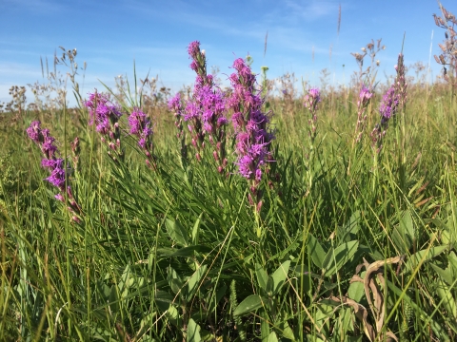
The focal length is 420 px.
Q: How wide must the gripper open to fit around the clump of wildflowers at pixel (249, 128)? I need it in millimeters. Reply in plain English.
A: To fit around the clump of wildflowers at pixel (249, 128), the fingers should spread 33 mm.
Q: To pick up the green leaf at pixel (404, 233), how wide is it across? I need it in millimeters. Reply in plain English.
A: The estimated width of the green leaf at pixel (404, 233) is 21 mm.
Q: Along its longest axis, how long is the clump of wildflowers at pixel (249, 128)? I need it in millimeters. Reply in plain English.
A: Measured along its longest side, the clump of wildflowers at pixel (249, 128) is about 166 mm.
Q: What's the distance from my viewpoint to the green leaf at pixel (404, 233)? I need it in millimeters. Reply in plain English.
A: The distance between the lens and the green leaf at pixel (404, 233) is 413 mm.
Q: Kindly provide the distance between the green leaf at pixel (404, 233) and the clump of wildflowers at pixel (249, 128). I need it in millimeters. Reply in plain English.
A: A straight line from the green leaf at pixel (404, 233) to the clump of wildflowers at pixel (249, 128) would be 188 mm long.
